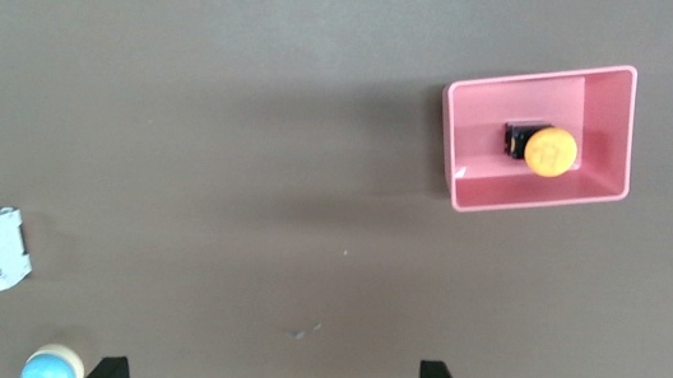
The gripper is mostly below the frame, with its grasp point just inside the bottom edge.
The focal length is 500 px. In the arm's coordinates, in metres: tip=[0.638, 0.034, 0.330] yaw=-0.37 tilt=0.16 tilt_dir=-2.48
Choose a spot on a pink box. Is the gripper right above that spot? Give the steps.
Pink box: pixel (476, 148)
Where the gripper would land: (325, 168)
Offset right in the picture ~ 0.145 m
Offset up in the picture ~ 0.021 m
Picture right, in the arm's axes = (cos(yaw), sin(yaw)) = (cos(-0.37), sin(-0.37)) = (0.932, -0.362)
Picture up, in the arm's axes = (-sin(yaw), cos(yaw)) = (0.362, 0.932)
Move = offset right * picture right + offset up * picture up = 0.145 * (0.932, -0.362) + 0.021 * (0.362, 0.932) = (0.143, -0.033) m
New position = tip + move = (0.638, 0.034) + (0.143, -0.033) = (0.781, 0.001) m
Length of the move = sqrt(0.143**2 + (-0.033)**2) = 0.147 m
Lined up (within 0.02 m)? 0.147 >= 0.02, so no
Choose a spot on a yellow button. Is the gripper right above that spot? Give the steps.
Yellow button: pixel (548, 152)
Where the gripper would land: (325, 168)
Offset right in the picture ~ 0.181 m
Offset up in the picture ~ 0.031 m
Picture right, in the arm's axes = (cos(yaw), sin(yaw)) = (cos(-0.37), sin(-0.37)) = (0.932, -0.362)
Picture up, in the arm's axes = (-sin(yaw), cos(yaw)) = (0.362, 0.932)
Move = offset right * picture right + offset up * picture up = 0.181 * (0.932, -0.362) + 0.031 * (0.362, 0.932) = (0.180, -0.037) m
New position = tip + move = (0.638, 0.034) + (0.180, -0.037) = (0.818, -0.003) m
Length of the move = sqrt(0.180**2 + (-0.037)**2) = 0.184 m
Lined up (within 0.02 m)? 0.184 >= 0.02, so no
